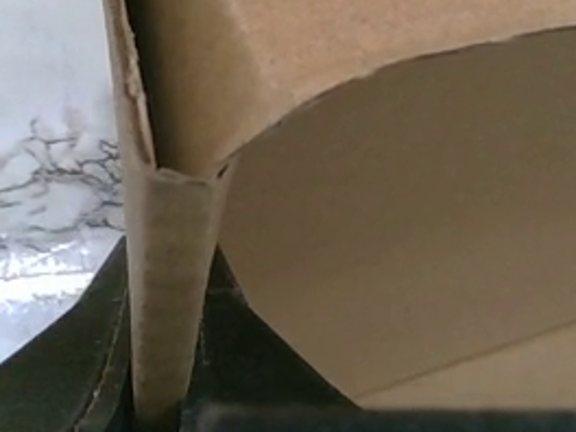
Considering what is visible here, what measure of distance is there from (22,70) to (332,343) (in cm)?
11.9

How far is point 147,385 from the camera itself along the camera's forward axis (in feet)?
0.279

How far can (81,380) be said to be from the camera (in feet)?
0.278

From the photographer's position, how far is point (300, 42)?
0.236 feet

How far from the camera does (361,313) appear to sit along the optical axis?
201 mm

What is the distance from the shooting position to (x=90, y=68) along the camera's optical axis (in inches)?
9.72

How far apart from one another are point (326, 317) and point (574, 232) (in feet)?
0.197

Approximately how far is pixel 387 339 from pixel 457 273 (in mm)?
25

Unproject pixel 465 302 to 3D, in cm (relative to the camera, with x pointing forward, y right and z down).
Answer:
(21.0, 4.2, 2.0)

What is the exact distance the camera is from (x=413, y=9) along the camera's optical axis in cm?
7.5

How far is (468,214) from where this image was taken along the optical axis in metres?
0.184

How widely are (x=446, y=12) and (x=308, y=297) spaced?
0.120 metres

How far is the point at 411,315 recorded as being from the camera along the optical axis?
20.8cm

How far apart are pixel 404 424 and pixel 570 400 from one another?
0.217 metres

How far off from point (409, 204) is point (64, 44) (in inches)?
4.92

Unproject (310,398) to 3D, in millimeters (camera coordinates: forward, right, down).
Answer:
(82, 2, 17)

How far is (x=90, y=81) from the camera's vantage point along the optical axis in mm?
246

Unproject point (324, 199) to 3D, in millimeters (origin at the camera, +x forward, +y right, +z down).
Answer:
(166, 7, -3)
